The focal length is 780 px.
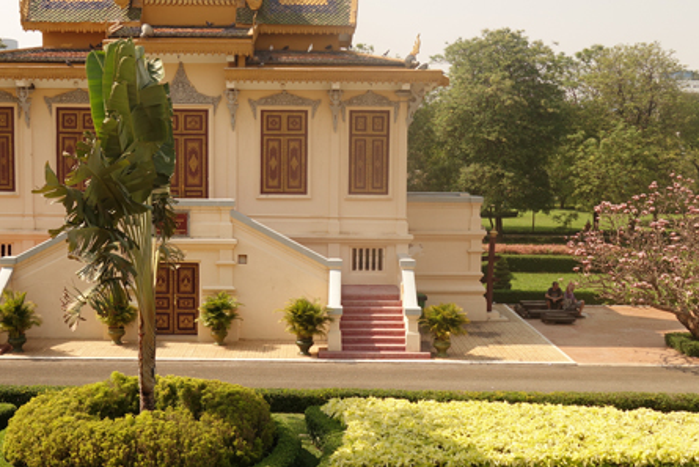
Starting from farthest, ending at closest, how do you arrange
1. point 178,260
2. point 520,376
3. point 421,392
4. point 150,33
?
point 150,33 → point 520,376 → point 421,392 → point 178,260

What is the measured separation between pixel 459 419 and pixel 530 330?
1218cm

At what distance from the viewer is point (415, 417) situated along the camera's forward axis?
42.4 ft

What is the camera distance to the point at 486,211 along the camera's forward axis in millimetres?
50556

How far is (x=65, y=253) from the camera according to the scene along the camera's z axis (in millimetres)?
21176

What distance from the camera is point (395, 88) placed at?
24.3 meters

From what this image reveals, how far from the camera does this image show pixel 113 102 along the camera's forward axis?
36.5 feet

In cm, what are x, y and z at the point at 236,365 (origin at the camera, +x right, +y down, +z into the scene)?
(-281, 327, 1925)

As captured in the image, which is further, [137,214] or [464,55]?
[464,55]

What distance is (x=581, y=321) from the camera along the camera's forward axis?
26.4 metres

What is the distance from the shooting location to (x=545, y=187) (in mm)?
47465

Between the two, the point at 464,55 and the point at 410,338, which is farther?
the point at 464,55

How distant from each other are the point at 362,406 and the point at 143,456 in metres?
4.34

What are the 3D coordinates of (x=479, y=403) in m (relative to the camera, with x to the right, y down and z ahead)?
(2.32, 3.03, 14.06)

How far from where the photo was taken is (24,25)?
27.8 m

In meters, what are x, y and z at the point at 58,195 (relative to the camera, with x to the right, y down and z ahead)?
(-4.17, -0.54, 11.01)

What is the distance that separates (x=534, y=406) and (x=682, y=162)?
36.3 metres

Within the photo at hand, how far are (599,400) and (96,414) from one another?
29.8ft

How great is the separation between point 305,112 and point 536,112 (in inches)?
1027

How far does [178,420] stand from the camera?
11315 millimetres

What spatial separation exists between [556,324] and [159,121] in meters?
17.9

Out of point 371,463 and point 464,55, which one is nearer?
point 371,463

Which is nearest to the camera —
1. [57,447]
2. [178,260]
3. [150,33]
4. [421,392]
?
[57,447]
